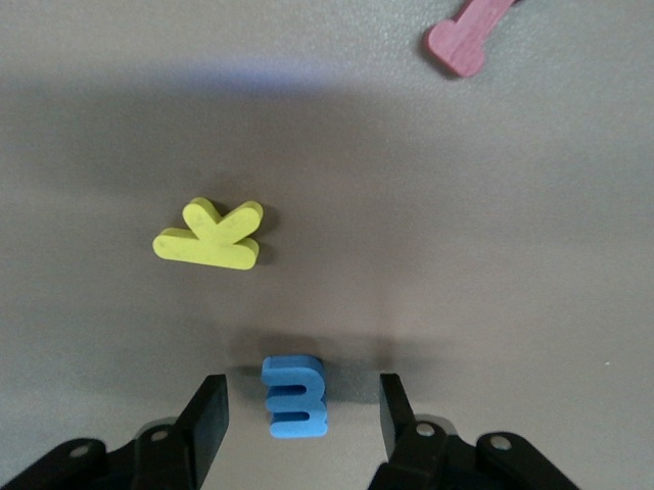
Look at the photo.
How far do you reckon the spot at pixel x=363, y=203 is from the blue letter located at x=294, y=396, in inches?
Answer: 3.1
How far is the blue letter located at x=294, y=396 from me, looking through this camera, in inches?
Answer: 6.0
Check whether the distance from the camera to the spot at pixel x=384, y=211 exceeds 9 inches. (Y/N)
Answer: N.
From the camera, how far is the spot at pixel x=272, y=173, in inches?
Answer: 4.9
